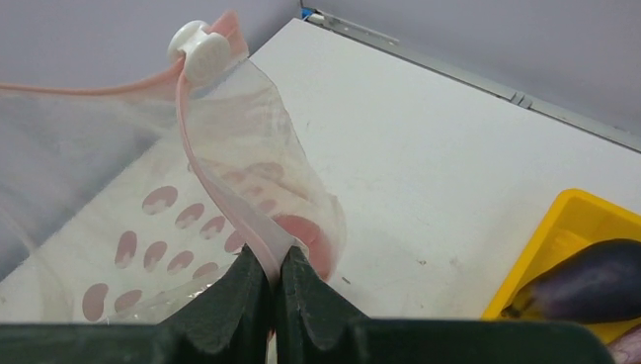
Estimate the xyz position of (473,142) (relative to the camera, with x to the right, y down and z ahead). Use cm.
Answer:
(20.7, -5.3, 60.9)

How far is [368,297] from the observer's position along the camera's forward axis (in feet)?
1.65

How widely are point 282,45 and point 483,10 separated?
333mm

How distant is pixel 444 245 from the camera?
530mm

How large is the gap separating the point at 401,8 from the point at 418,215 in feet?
1.15

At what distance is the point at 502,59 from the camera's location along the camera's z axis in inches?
25.78

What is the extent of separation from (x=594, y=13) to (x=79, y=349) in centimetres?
63.4

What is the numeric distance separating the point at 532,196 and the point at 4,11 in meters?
0.66

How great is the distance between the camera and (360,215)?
22.30 inches

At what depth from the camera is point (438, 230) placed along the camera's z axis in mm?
541

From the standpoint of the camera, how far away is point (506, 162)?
0.58 metres

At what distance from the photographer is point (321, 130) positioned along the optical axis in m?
0.66

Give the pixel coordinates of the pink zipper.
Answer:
[42, 87]

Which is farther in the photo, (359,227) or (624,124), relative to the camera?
(624,124)

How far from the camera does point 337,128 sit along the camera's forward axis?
2.146 feet

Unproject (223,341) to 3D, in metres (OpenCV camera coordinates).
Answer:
(-0.015, 0.024, 0.063)

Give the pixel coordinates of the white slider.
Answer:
[200, 42]

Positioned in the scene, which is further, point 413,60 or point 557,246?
point 413,60

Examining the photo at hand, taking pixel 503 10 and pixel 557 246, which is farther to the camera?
pixel 503 10
